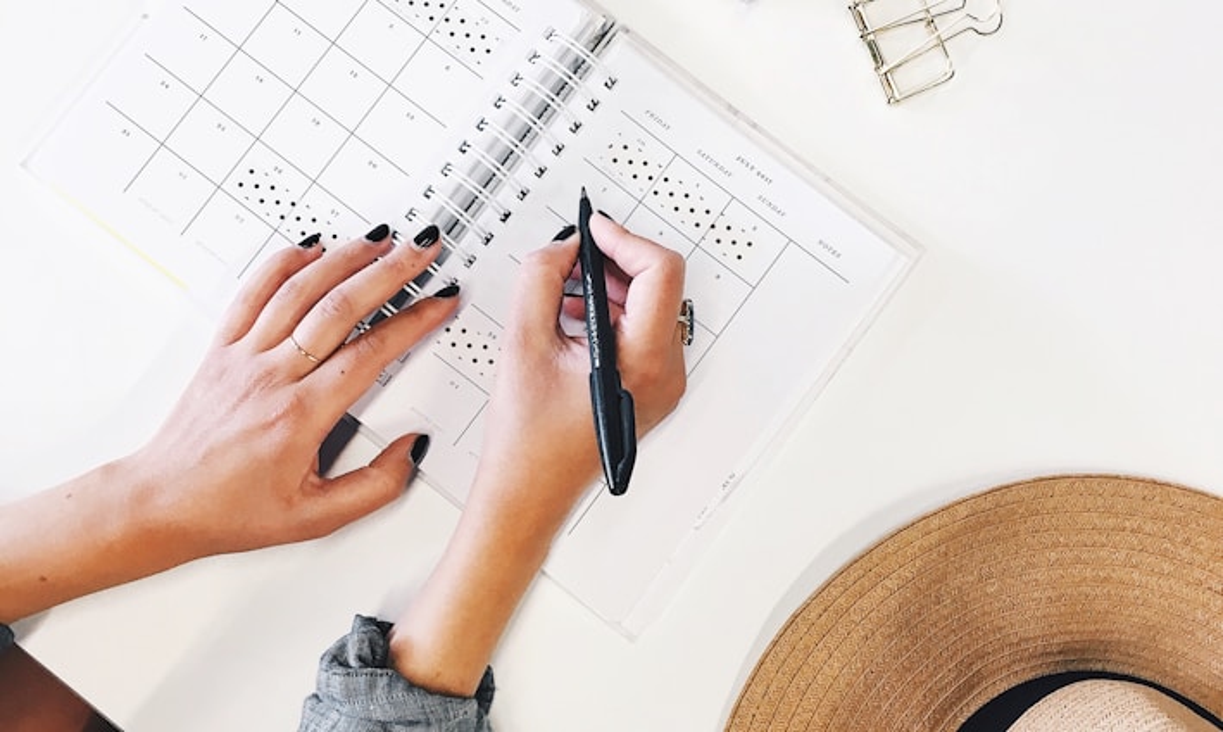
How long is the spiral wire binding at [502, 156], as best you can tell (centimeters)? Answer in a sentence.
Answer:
The longest measurement of the spiral wire binding at [502, 156] is around 19.3 cm.
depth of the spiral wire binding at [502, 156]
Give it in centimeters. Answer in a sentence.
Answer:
Along the camera's viewing axis, the spiral wire binding at [502, 156] is 76.2 cm out.
